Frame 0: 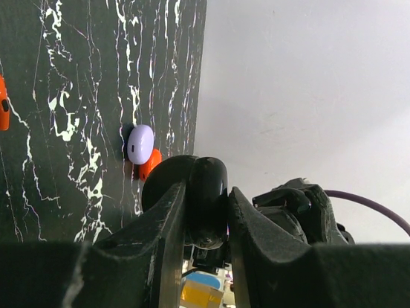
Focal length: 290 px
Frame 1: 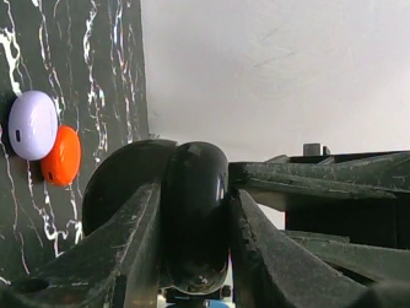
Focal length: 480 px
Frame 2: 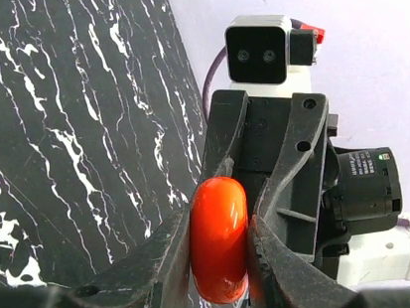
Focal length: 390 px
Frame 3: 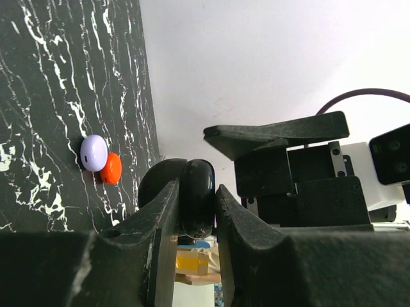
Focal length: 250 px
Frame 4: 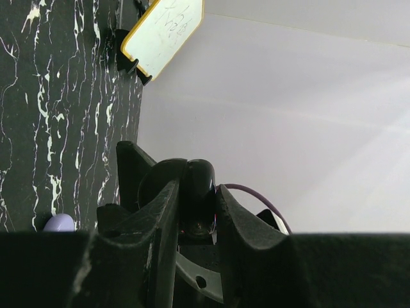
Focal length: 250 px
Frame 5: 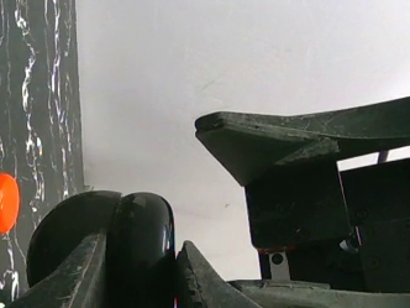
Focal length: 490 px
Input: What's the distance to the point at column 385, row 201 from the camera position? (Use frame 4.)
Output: 74.3cm
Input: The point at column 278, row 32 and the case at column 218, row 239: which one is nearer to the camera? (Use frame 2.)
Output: The case at column 218, row 239
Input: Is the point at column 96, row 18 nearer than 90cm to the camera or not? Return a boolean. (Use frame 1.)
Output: True
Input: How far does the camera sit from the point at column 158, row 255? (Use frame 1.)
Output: 13.2cm
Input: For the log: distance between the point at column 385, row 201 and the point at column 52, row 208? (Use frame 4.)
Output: 85.8cm
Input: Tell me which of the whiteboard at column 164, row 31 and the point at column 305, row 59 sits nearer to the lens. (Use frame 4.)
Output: The whiteboard at column 164, row 31
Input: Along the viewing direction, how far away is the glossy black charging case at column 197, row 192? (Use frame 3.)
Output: 13.5cm
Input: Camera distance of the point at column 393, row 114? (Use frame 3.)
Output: 73.4cm
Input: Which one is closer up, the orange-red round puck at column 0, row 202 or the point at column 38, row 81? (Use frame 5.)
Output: The orange-red round puck at column 0, row 202
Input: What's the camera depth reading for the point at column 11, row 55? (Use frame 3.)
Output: 21.2cm
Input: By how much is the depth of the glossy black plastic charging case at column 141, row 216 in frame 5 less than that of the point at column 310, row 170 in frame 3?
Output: 8.6cm
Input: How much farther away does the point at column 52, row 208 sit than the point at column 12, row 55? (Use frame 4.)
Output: 9.4cm
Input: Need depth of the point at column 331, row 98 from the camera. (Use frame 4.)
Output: 72.6cm
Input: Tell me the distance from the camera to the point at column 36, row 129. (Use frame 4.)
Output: 25.3cm
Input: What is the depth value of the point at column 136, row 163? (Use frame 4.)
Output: 20.1cm
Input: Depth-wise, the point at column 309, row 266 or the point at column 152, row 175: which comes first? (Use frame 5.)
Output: The point at column 309, row 266
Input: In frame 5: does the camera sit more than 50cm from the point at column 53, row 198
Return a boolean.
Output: True
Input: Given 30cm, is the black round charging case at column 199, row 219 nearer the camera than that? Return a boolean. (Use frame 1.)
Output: True
